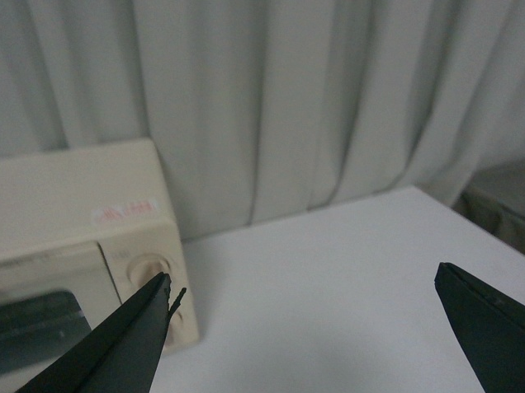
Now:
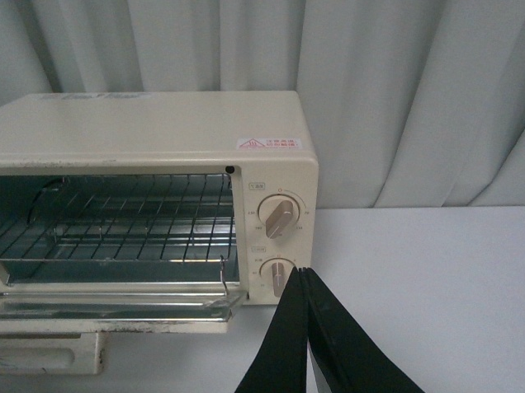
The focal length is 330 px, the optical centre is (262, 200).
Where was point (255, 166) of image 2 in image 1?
[113, 238]
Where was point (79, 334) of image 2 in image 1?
out of view
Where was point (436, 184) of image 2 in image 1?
[296, 194]
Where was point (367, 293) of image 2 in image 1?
[255, 310]
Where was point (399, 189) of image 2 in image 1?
[267, 205]
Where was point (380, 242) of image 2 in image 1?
[260, 258]
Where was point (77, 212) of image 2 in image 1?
out of view
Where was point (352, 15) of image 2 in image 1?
[187, 65]
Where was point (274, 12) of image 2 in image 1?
[110, 68]
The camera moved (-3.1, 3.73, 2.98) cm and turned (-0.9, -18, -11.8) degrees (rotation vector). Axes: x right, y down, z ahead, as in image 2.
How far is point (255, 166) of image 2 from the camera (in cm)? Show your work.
Same point in image 1: (113, 238)
Lens distortion: small
With the camera's turn undone = (113, 238) rotated by (0.9, 18, 11.8) degrees = (221, 211)
Shift in y = 211 - 166 = 45 px
Pixels from centre = 211 - 200 = 11 px
Depth = (focal length * move down - pixels from centre * move ahead) / shift = (330 * 3.73 - 11 * 2.98) / 45 = (1230.9 - 32.78) / 45 = 1198.12 / 45 = 26.6 cm
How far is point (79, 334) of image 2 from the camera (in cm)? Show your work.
Same point in image 1: out of view, so can't triangulate
Depth ≈ 20.2 cm
